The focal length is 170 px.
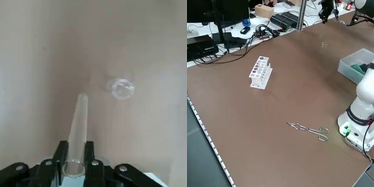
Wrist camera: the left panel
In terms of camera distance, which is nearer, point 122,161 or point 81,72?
point 81,72

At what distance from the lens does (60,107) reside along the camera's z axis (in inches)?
16.98

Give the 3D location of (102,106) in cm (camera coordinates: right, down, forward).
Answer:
(2.4, 3.6, 45.7)

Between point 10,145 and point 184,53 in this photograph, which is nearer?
point 10,145

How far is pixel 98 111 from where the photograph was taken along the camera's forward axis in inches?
18.01

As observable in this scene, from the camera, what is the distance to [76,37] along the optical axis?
1.333 feet

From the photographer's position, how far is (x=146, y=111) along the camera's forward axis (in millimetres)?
490

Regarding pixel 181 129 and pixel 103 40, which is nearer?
pixel 103 40

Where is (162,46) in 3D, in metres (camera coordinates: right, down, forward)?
(0.188, -0.130, 0.461)

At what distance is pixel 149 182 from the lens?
0.090 meters

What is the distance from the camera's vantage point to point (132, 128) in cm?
49.1

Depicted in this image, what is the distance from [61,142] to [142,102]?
379 millimetres

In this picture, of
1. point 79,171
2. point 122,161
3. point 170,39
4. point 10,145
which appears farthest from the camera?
point 122,161

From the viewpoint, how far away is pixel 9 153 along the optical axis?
424mm

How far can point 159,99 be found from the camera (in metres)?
0.492

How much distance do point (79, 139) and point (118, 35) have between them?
330 mm

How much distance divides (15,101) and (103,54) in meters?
0.251

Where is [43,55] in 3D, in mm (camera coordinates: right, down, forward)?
(-122, -92, 397)

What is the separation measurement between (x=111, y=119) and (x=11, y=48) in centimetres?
31.6

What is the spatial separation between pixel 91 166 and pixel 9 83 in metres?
0.359

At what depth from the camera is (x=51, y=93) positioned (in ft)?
1.373

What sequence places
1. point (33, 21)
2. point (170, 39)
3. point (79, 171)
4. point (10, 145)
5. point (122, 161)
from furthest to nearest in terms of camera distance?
point (122, 161) > point (170, 39) > point (10, 145) > point (33, 21) > point (79, 171)

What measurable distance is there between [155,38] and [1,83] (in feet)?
1.364
